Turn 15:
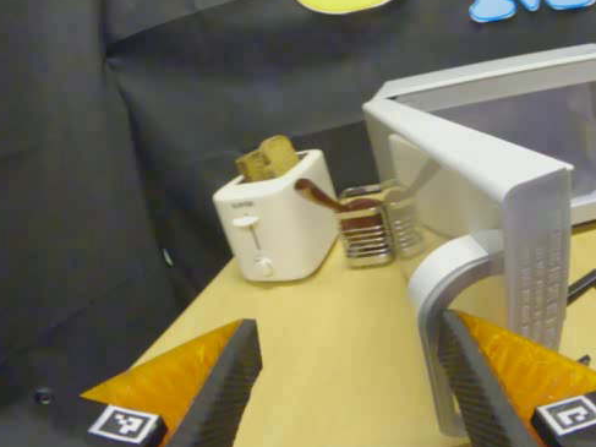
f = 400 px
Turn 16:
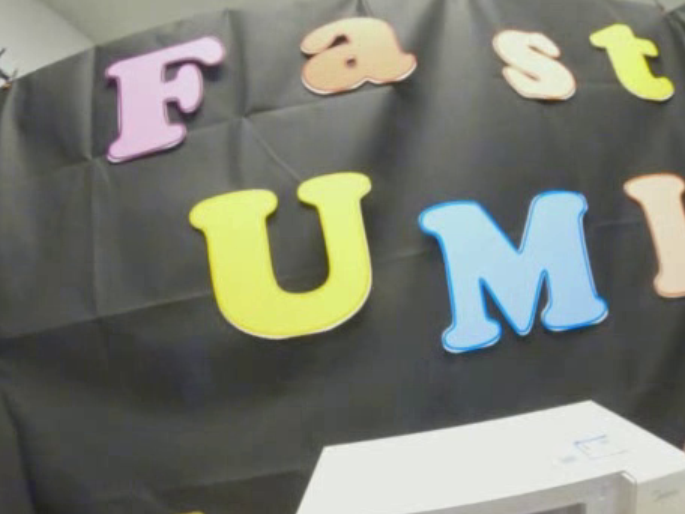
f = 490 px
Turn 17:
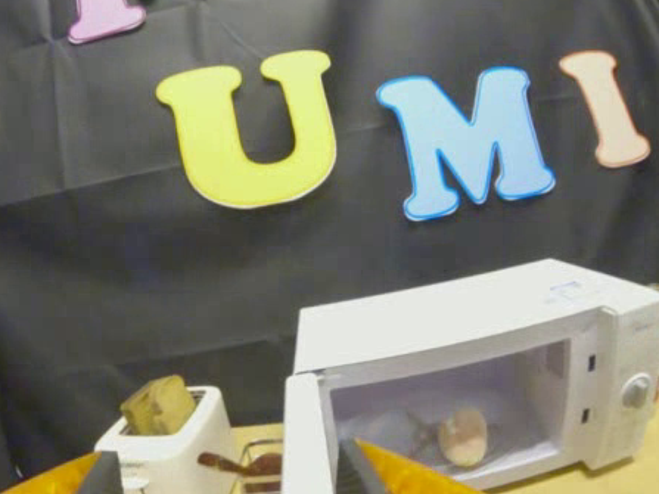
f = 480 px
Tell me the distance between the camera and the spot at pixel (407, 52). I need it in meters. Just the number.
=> 0.949
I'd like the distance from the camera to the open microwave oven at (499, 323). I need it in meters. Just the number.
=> 0.499
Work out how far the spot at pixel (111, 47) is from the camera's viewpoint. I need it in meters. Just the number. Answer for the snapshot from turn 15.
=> 0.865
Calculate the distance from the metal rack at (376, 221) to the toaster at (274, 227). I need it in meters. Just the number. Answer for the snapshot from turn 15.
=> 0.148
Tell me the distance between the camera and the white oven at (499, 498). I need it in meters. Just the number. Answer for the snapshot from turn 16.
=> 0.393
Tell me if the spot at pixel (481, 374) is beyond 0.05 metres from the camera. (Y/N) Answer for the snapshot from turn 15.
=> Y
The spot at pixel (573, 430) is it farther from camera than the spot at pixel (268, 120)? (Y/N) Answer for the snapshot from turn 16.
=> N
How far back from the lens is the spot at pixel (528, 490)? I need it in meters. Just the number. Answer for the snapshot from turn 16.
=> 0.394
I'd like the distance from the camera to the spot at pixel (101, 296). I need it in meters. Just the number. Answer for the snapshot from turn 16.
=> 0.868
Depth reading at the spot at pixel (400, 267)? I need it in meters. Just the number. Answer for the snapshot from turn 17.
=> 0.926
